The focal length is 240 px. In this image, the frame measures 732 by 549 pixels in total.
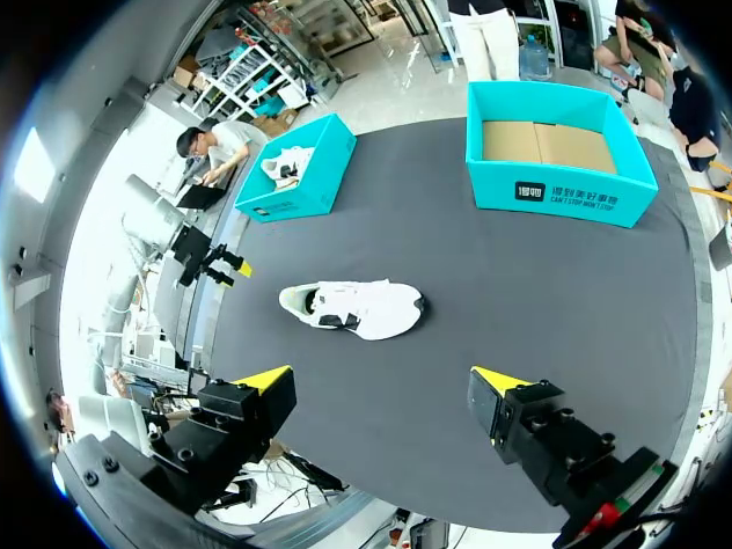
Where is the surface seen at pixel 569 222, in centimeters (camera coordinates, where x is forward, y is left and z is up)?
(34.4, -39.3, 10.6)

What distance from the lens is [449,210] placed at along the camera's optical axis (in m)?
0.488

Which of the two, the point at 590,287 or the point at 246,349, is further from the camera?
the point at 246,349

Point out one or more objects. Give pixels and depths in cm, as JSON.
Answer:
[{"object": "shoe", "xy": [356, 308], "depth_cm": 46.4}]

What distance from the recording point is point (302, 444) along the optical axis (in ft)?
1.611

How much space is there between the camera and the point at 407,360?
0.437m

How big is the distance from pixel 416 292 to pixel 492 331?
15.5 centimetres

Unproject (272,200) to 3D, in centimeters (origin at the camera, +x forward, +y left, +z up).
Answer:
(66.1, 27.8, 21.8)

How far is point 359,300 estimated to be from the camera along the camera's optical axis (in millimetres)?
464

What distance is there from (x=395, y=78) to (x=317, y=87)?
106.8 cm

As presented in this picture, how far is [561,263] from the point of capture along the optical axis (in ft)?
1.111

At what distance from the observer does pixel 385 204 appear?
22.88 inches

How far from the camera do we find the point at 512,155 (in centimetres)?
43.9

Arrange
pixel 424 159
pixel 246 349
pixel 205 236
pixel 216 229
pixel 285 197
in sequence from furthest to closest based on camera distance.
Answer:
pixel 216 229, pixel 246 349, pixel 285 197, pixel 424 159, pixel 205 236

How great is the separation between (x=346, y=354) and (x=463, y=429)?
0.942 feet

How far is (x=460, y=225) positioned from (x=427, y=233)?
0.234 feet

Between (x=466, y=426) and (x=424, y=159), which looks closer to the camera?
(x=466, y=426)

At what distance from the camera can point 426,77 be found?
196.0 cm
